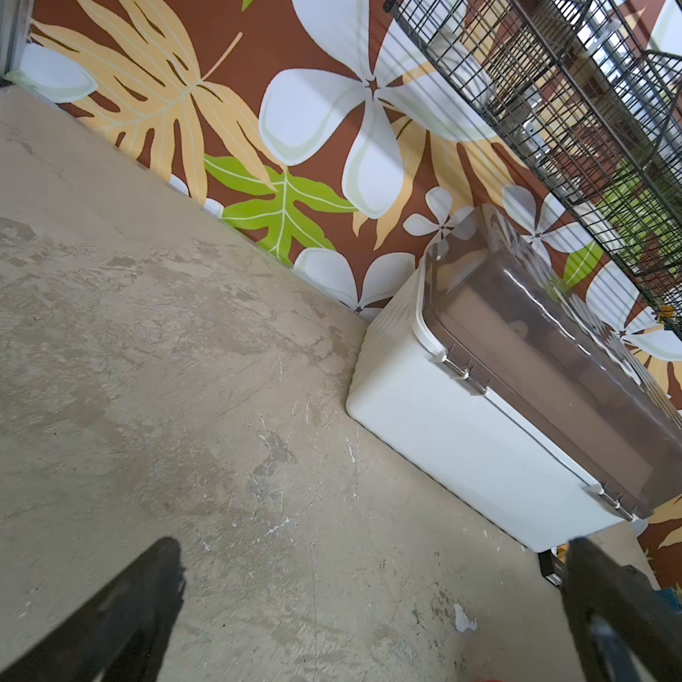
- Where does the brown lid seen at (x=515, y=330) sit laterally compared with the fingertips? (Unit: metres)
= right by 0.126
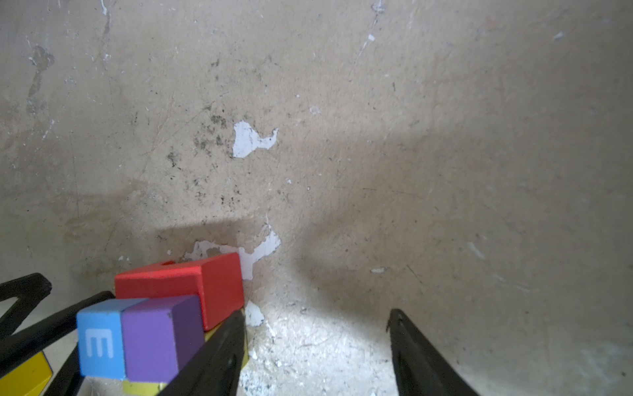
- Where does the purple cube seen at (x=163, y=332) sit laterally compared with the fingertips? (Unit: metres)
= left by 0.064
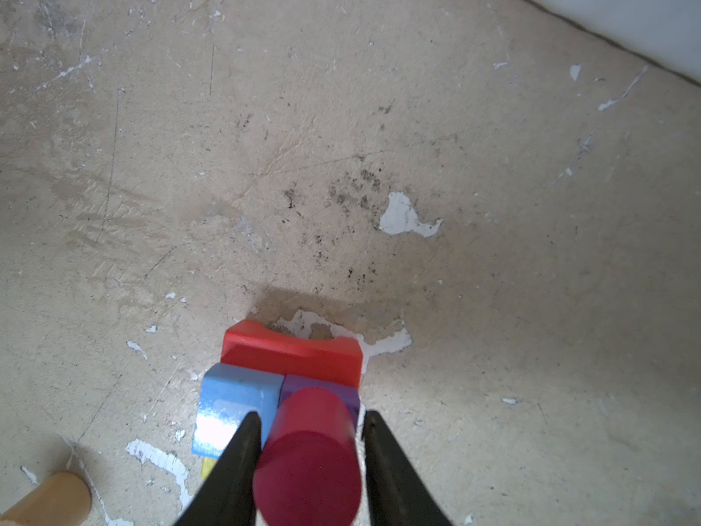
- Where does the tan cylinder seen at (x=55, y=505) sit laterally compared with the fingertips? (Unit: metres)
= left by 0.123
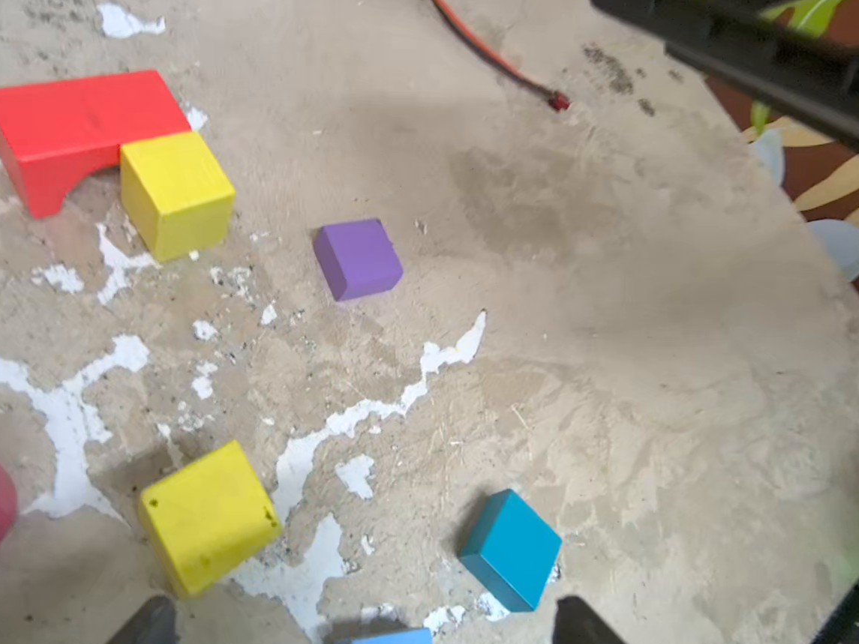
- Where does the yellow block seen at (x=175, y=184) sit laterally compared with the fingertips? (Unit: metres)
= left by 0.065
